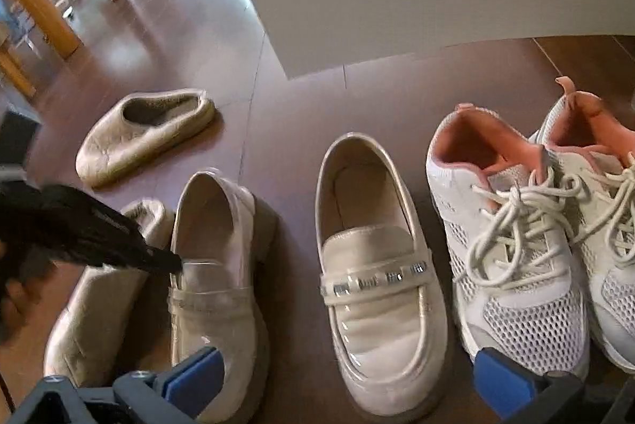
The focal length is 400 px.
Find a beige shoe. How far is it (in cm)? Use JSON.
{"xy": [381, 291], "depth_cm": 28.3}
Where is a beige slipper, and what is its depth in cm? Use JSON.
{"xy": [85, 339], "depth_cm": 34.5}
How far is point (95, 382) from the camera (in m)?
0.358
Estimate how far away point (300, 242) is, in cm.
38.9
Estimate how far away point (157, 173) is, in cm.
51.7
